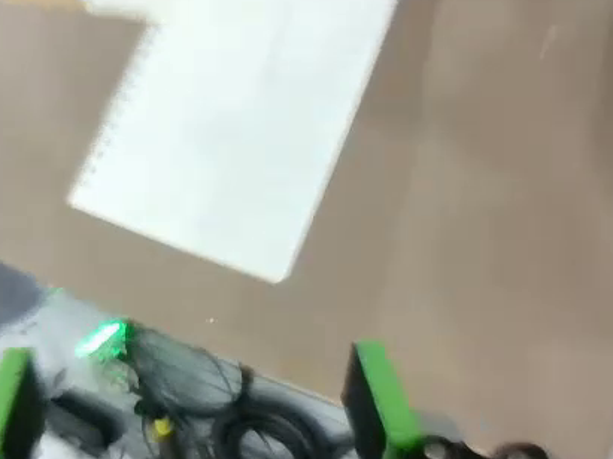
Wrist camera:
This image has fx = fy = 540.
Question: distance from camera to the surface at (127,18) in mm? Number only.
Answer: 476

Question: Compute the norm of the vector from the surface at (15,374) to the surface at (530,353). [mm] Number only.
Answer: 426

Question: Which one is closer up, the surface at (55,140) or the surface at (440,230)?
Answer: surface at (440,230)

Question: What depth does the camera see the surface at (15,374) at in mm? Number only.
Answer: 118

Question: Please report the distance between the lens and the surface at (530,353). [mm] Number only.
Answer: 441

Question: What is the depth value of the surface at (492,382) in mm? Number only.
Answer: 465

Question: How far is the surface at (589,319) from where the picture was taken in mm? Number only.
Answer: 407

